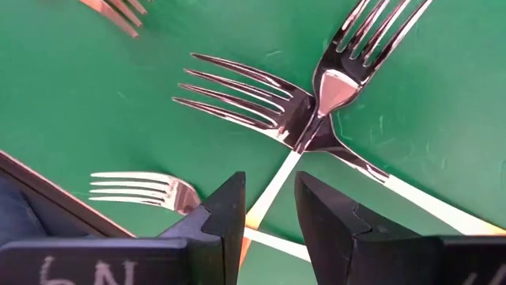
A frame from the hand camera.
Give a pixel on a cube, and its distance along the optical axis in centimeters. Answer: I'd need a view that shows the cube, and this one doesn't.
